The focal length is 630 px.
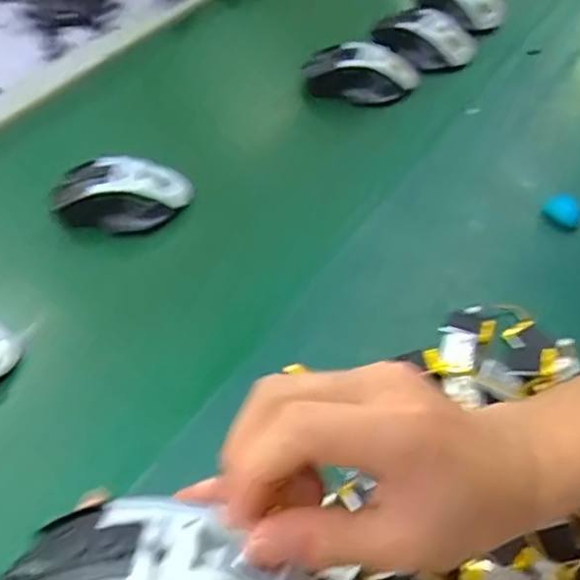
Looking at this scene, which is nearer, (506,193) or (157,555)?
(157,555)

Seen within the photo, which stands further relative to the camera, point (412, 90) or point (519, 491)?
point (412, 90)

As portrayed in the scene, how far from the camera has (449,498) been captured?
0.726ft

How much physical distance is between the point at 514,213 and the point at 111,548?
1.343 ft

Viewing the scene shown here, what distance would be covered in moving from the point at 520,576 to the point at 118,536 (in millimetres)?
197

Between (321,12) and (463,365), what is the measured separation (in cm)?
95.9

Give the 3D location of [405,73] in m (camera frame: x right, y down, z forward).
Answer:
(0.123, -0.230, 0.652)

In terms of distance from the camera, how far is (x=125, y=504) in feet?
0.793

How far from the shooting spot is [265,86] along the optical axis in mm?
1451

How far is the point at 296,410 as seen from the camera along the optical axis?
0.208 m

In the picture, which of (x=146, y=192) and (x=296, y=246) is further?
(x=296, y=246)

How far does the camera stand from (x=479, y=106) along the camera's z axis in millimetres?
606

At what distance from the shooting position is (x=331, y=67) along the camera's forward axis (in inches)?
24.89

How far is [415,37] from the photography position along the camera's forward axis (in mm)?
677

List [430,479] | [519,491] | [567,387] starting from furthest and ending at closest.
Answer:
[567,387] > [519,491] > [430,479]

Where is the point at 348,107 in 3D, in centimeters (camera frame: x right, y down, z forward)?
(6.2, -19.4, 65.6)

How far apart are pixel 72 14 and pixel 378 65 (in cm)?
41.9

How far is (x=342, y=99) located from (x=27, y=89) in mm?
356

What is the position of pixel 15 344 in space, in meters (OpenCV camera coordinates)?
(-0.201, 0.040, 0.464)

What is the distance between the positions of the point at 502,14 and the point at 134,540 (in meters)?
0.726

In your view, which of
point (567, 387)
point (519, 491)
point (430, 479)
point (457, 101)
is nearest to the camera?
point (430, 479)

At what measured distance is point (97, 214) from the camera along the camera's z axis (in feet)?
1.774

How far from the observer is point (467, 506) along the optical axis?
0.226 meters
